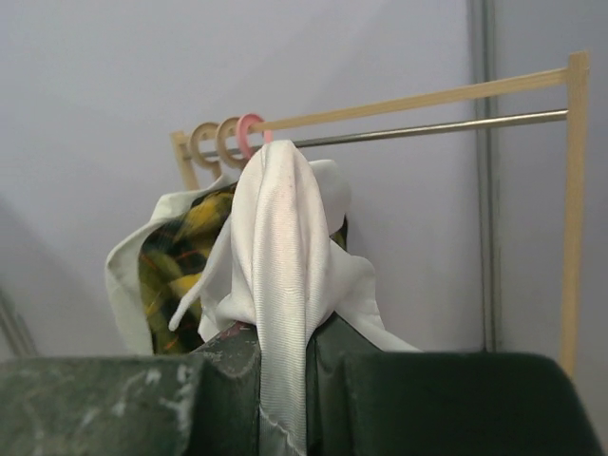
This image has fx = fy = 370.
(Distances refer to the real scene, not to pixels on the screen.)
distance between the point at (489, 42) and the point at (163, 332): 28.4 inches
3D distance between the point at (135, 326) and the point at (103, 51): 22.1 inches
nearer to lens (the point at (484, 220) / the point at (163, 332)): the point at (163, 332)
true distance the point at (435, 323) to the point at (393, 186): 13.8 inches
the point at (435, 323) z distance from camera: 34.8 inches
